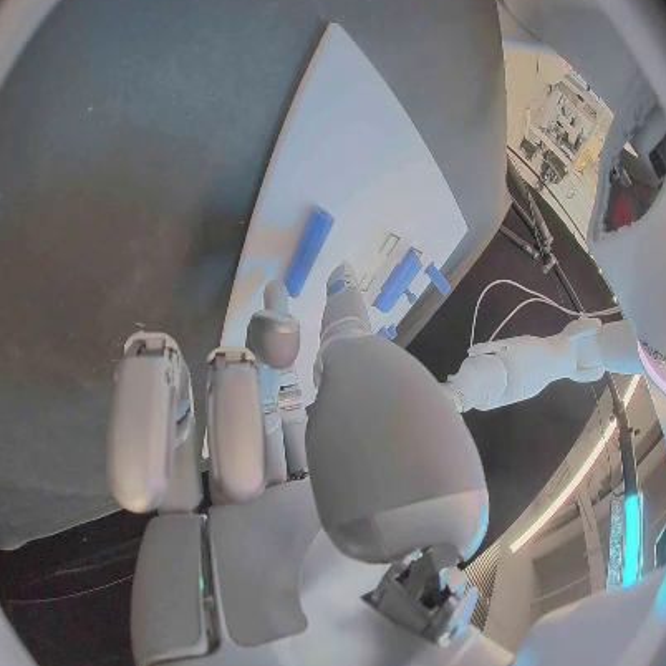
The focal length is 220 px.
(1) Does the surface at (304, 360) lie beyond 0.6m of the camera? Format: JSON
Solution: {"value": false}
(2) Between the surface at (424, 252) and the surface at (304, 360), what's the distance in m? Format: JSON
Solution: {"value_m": 0.20}
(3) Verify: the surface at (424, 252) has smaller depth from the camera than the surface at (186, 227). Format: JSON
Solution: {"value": false}
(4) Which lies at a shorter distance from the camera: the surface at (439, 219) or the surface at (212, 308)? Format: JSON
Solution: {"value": "surface at (212, 308)"}
